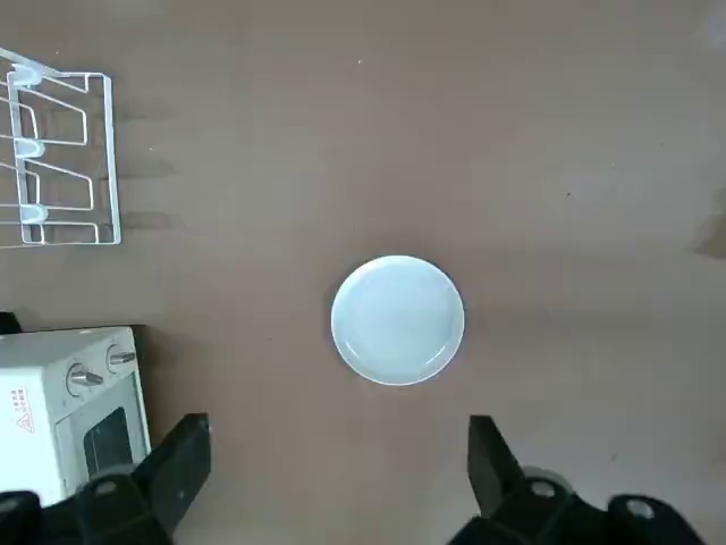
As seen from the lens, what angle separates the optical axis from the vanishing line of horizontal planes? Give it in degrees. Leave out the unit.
83
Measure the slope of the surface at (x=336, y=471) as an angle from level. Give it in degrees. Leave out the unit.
0
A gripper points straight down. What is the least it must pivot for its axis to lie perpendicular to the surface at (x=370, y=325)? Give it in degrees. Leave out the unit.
0
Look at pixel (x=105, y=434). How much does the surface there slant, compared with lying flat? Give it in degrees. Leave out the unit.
89
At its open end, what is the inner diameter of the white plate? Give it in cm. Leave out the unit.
17
